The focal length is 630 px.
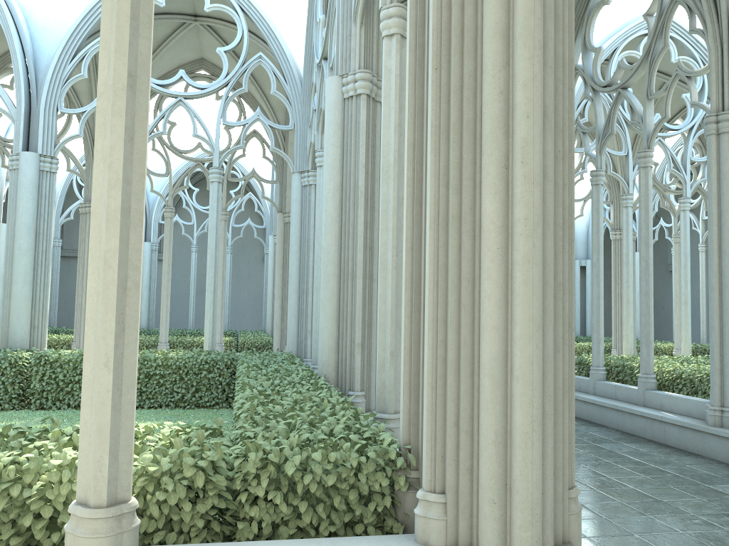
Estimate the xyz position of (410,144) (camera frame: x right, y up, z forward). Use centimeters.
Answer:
(24, 66, 324)

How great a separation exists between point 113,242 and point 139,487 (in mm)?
1140

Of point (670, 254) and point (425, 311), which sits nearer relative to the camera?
point (425, 311)

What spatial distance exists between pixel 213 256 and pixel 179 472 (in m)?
8.15

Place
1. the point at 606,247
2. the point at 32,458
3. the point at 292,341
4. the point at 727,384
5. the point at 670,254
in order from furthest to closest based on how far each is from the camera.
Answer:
the point at 606,247
the point at 670,254
the point at 292,341
the point at 727,384
the point at 32,458

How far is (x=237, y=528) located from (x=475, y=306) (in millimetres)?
1542

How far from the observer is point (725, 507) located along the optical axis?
533 centimetres

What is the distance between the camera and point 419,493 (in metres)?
2.73

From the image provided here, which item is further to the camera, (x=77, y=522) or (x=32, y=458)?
(x=32, y=458)

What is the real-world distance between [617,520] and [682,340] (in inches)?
346

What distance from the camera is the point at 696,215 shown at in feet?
85.8

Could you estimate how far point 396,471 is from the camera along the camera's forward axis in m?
3.13

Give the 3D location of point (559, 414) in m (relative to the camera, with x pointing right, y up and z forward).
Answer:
(0.85, -0.62, 2.75)

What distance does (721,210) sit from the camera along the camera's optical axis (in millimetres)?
7473

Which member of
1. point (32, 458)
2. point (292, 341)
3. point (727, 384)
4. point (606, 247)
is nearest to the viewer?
point (32, 458)

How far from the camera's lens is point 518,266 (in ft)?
8.45

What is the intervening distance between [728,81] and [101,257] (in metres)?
7.76

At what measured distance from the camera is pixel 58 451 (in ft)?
9.91

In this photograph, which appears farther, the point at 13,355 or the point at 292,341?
the point at 292,341

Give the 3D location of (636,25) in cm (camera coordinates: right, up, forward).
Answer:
(542, 493, 1258)

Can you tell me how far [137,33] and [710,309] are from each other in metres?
7.16

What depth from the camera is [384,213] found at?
5014 millimetres

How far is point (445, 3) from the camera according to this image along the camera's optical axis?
9.34 feet
